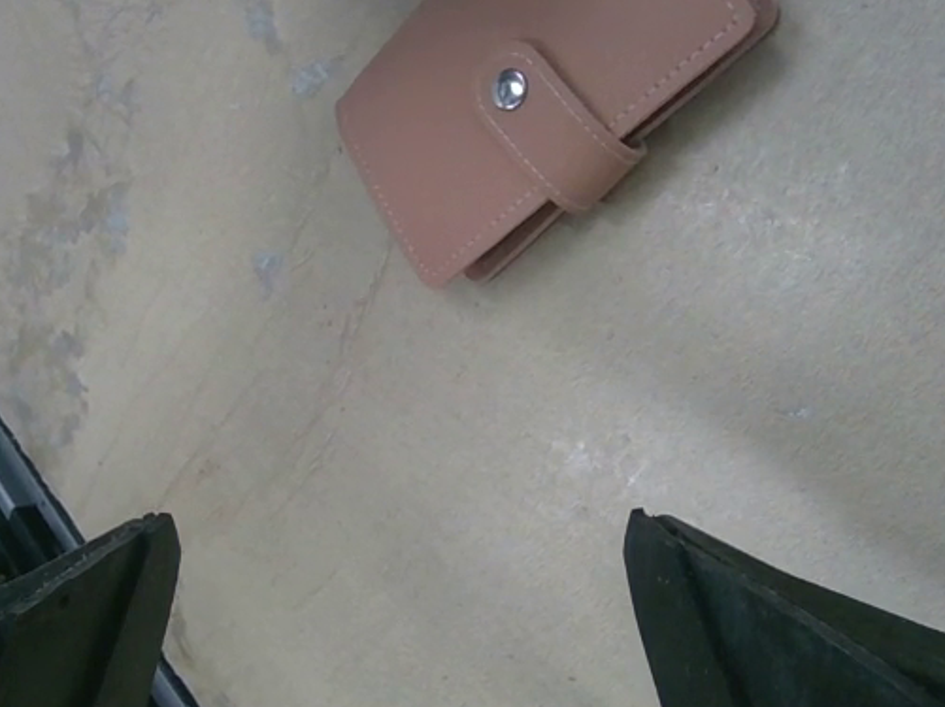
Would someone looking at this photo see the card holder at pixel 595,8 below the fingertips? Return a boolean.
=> False
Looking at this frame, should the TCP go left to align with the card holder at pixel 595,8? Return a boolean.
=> False
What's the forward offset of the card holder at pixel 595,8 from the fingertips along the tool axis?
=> 11.3 cm
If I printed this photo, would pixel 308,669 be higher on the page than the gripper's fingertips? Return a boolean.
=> False
